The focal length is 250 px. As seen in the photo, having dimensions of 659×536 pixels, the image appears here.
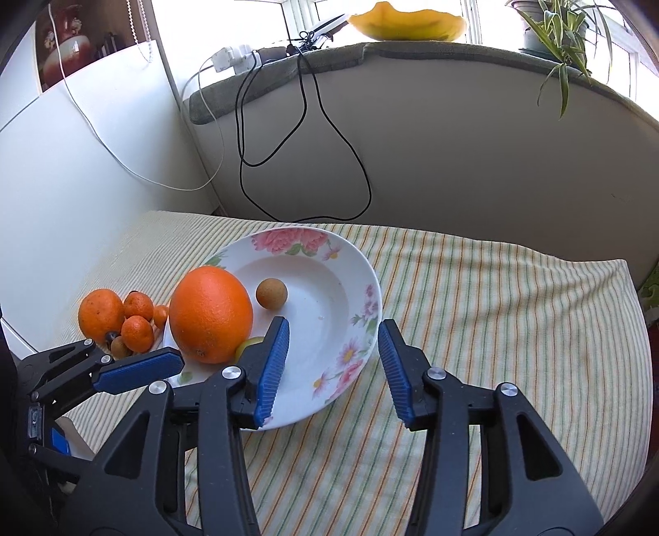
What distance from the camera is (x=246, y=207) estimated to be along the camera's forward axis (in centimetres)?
61.3

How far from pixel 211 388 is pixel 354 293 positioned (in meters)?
0.126

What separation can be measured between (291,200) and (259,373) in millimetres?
494

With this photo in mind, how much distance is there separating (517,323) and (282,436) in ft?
0.617

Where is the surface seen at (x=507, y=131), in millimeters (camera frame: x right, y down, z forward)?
(259, -188, 269)

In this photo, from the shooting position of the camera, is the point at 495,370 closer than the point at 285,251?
Yes

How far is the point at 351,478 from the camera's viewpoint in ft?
0.358

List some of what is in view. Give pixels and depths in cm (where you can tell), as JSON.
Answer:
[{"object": "small brown fruit", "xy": [272, 293], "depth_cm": 19.4}, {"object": "white flowered plate", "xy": [330, 289], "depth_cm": 20.0}, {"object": "small green fruit", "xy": [255, 339]}]

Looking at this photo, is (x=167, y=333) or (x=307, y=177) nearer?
(x=167, y=333)

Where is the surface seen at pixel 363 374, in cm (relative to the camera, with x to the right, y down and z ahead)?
(2.2, 7.7, 15.8)

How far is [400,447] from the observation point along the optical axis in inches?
4.63

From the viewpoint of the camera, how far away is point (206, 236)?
0.316 m

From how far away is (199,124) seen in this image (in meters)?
0.459

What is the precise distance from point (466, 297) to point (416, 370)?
0.127 m

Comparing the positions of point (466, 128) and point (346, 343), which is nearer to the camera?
point (346, 343)

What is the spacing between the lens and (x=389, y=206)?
458 millimetres

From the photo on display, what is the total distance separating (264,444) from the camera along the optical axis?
5.20 inches

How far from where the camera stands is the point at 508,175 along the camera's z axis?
1.030 feet
